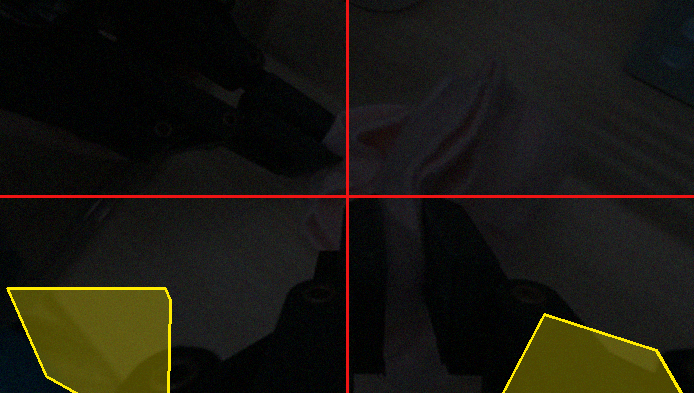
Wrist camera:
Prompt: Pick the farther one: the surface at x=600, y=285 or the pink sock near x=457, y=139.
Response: surface at x=600, y=285

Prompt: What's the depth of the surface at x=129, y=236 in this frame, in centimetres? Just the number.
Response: 20

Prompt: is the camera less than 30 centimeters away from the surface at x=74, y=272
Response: Yep

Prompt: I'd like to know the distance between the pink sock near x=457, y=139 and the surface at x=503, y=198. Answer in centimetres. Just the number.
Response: 3

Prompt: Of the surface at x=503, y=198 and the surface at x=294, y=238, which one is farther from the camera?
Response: surface at x=294, y=238

